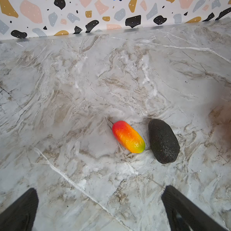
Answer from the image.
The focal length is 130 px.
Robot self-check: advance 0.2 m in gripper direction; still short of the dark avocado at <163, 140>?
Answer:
no
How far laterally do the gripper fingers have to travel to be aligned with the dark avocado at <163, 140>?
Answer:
About 13 cm right, I think.
